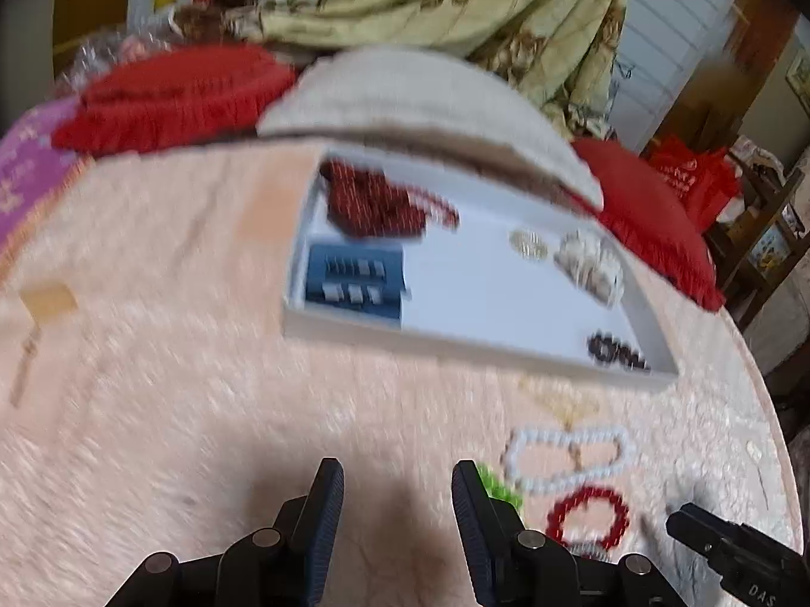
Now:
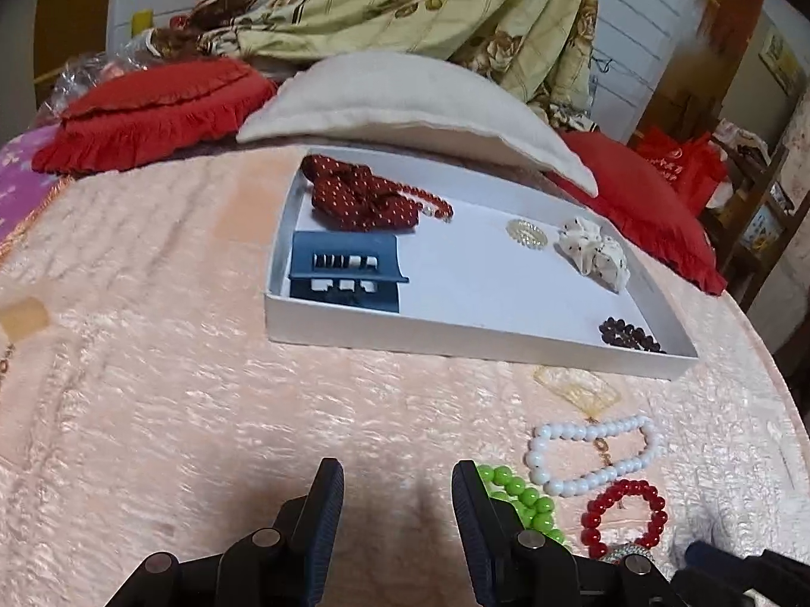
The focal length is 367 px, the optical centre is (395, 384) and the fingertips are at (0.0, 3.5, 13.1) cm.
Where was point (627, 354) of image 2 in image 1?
[611, 367]
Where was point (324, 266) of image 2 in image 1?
[336, 273]
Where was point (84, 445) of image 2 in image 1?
[113, 425]
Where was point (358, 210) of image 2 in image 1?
[370, 216]
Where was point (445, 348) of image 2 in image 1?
[439, 353]
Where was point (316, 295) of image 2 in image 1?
[328, 302]
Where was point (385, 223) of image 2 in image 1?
[394, 231]
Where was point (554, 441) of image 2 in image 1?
[530, 444]
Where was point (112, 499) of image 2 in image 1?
[141, 474]
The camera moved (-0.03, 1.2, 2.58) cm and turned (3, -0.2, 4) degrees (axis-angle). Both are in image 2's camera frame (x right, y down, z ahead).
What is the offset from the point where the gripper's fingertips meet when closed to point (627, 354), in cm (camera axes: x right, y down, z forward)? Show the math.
Same point in image 1: (611, 367)
Lens distortion: too large to triangulate
Depth by eye ≈ 21.3 cm
Right of the camera ≈ 15.8 cm
Down from the camera ≈ -2.1 cm
From the fingertips = (right, down, depth) - fingertips = (15.8, -2.1, 21.3) - (0.0, 3.5, 13.1) = (15.8, -5.6, 8.2) cm
Is that point where the fingertips would close? no
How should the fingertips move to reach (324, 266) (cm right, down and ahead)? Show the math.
Same point in image 1: (336, 273)
Lens distortion: small
Corrected for the turn = (336, 273) rotated by (-3, 0.2, -4) degrees = (331, 298)
Parallax in y = 298 - 266 = 32 px
Pixels from centre = 298 - 384 = -86 px
Depth = (focal length * move down - pixels from centre * move ahead) / parallax = (367 * 1.2 - (-86) * 2.58) / 32 = (440.4 - (-221.88)) / 32 = 662.28 / 32 = 20.7 cm
Right of the camera ≈ -4.2 cm
Down from the camera ≈ -7.0 cm
From the fingertips = (right, down, depth) - fingertips = (-4.2, -7.0, 20.7) - (0.0, 3.5, 13.1) = (-4.2, -10.5, 7.6) cm
Is that point where the fingertips would close? no
